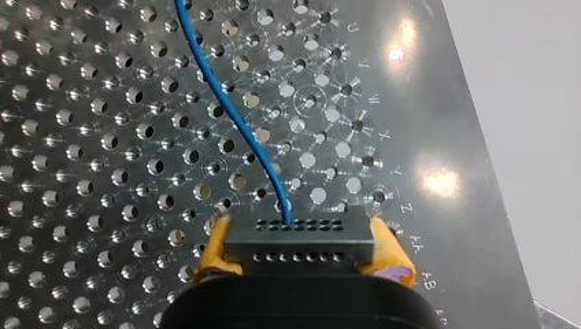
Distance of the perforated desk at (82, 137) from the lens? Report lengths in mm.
Estimated at 225 millimetres.
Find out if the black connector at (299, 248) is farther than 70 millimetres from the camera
Yes
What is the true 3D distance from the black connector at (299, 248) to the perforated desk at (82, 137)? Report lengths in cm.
Approximately 17.0 centimetres.
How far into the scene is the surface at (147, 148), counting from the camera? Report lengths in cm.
I'd estimate 22.3 centimetres.
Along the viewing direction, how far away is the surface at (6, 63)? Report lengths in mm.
Its depth is about 226 millimetres.
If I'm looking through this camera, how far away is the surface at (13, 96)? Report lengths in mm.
Approximately 226 millimetres.
